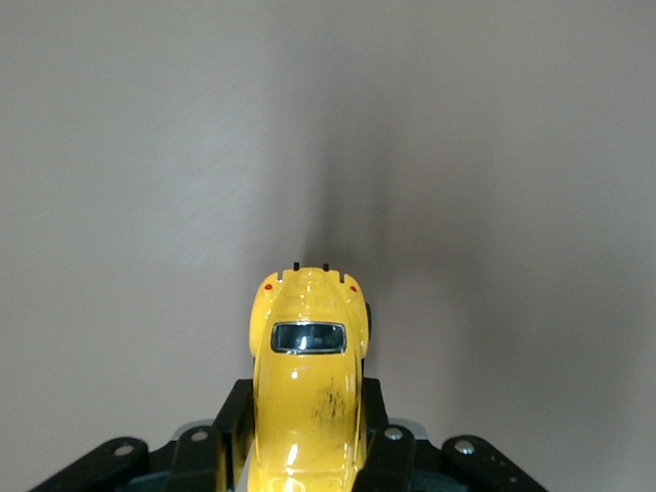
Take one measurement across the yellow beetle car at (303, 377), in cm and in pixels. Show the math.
True size ≈ 4.0 cm
Edges: (253, 377), (360, 378)
Apparent size = √((360 - 253)² + (378 - 377)²) = 107 px
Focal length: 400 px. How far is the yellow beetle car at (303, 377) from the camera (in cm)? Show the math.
Distance = focal length · true size / apparent size = 400 · 4.0 / 107 = 15.0 cm
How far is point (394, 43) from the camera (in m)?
0.234
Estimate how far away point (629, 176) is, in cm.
26.0
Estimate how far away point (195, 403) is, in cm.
25.8
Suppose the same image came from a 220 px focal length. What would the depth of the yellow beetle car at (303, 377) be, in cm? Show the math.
Distance = focal length · true size / apparent size = 220 · 4.0 / 107 = 8.2 cm
